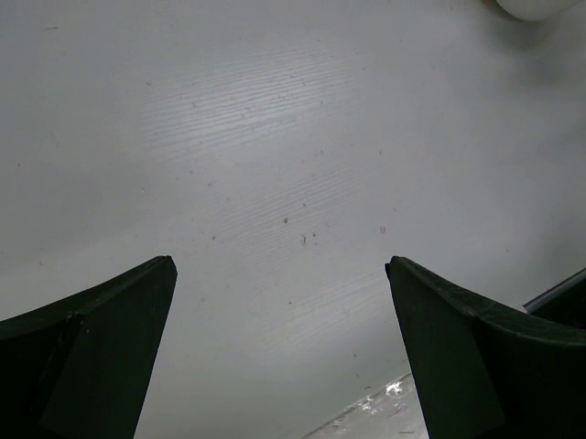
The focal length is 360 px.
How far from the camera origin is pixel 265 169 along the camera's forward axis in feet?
1.13

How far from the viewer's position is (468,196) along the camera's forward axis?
0.42 m

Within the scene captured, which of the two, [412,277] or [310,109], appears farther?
[310,109]

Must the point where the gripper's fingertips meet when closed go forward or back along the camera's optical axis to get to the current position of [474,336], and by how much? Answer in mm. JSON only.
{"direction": "back", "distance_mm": 69}

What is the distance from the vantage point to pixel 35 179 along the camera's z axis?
28.4 cm

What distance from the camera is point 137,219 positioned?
307 mm

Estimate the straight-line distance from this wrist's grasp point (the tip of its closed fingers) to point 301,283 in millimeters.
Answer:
209

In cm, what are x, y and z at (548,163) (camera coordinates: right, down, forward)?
(33.3, -8.1, 46.6)

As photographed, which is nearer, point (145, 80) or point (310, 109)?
point (145, 80)

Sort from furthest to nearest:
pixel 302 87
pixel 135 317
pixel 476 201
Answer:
pixel 476 201 → pixel 302 87 → pixel 135 317

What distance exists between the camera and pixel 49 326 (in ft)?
0.25

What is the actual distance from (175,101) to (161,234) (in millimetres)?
119

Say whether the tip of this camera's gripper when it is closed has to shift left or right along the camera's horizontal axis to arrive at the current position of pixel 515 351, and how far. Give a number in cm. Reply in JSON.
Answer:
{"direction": "right", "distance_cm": 4.7}

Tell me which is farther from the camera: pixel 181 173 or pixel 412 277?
pixel 181 173

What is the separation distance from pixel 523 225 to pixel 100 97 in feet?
1.61

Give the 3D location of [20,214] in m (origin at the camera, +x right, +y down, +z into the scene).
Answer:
(-0.217, -0.008, 0.280)

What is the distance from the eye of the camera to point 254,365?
1.106 feet

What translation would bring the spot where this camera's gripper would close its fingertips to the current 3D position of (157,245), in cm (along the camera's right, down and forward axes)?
(-11.5, 0.2, 16.2)

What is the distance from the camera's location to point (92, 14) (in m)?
0.30

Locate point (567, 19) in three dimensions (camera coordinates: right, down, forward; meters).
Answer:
(0.368, -0.278, 0.482)

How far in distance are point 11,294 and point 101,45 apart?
216 millimetres

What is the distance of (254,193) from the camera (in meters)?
0.34

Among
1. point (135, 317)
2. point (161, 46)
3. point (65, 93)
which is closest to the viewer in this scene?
point (135, 317)

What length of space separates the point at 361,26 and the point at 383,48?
0.03 metres

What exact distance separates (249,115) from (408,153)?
180mm

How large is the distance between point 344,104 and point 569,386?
0.35m

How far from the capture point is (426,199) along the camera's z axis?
40.2 centimetres
